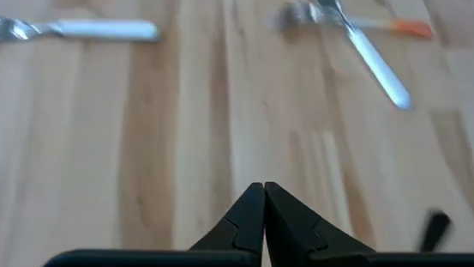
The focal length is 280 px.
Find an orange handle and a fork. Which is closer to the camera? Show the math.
Orange handle: at (415, 27), depth ≈ 28.8 cm
Fork: at (5, 29), depth ≈ 24.9 cm
Depths: 24.9 < 28.8
Answer: fork
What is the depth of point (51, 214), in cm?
19.6
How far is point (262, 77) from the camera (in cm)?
25.3
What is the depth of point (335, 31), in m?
0.280
